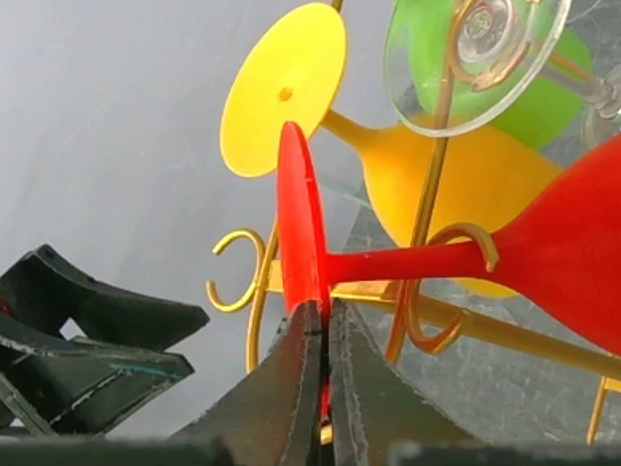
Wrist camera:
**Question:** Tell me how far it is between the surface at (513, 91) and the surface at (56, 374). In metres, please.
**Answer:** approx. 0.300 metres

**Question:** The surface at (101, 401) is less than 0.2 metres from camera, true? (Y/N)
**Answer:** N

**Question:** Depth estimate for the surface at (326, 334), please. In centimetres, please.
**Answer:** approx. 12.2 centimetres

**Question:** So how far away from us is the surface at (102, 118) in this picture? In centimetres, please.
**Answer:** approx. 76.0 centimetres

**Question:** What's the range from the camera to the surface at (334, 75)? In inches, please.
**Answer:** approx. 9.8 inches

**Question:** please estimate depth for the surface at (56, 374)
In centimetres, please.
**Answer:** approx. 37.9 centimetres

